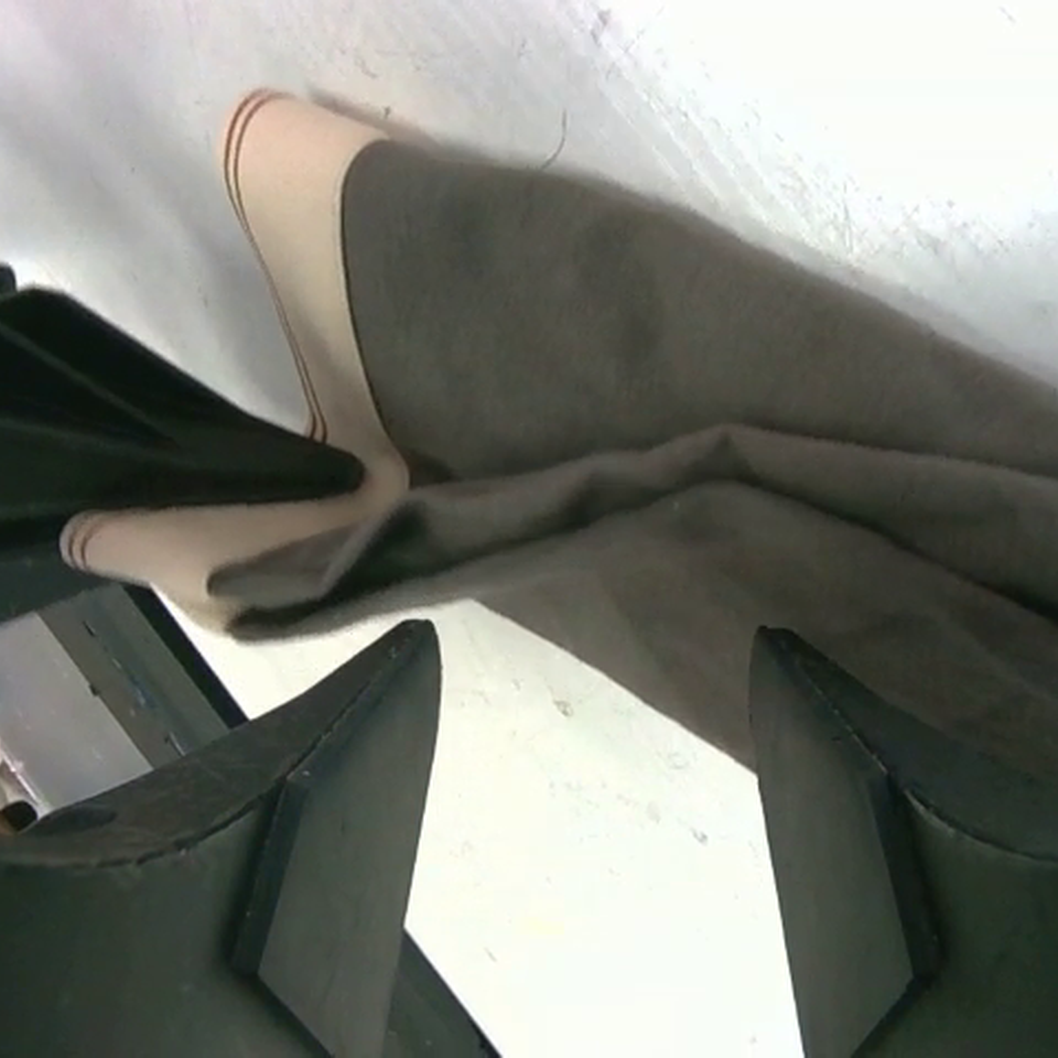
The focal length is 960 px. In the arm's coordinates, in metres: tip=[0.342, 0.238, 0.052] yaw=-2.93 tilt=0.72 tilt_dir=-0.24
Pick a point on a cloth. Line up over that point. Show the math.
Cloth: pixel (717, 457)
Going straight down, the gripper lands at: (678, 574)
Gap right in the image ≈ 0.005 m
Gap up in the image ≈ 0.023 m
Image right, in the arm's axes = (cos(yaw), sin(yaw)) = (cos(-2.93), sin(-2.93)) = (-0.978, -0.210)
Image up, in the arm's axes = (-sin(yaw), cos(yaw)) = (0.210, -0.978)
Move = gap right · image right + gap up · image up = 0.005 · (-0.978, -0.210) + 0.023 · (0.210, -0.978) = (0.000, -0.024) m
Goal = tip + move = (0.342, 0.238) + (0.000, -0.024) = (0.342, 0.214) m
Length of the move = √(0.000² + (-0.024)²) = 0.024 m
Lined up already (within 0.02 m)? 0.024 ≥ 0.02, so no
